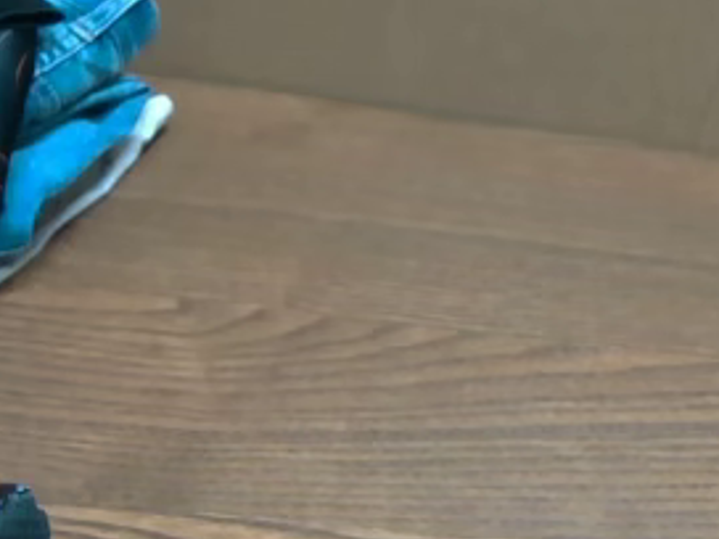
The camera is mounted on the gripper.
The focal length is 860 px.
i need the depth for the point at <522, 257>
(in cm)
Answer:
46.4 centimeters
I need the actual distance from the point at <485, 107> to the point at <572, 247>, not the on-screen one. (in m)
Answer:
0.174 meters
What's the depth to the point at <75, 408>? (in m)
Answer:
0.344 meters
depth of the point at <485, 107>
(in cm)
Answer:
61.4 centimeters
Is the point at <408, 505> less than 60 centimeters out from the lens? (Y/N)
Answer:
Y
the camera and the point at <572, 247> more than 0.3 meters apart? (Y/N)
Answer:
Y
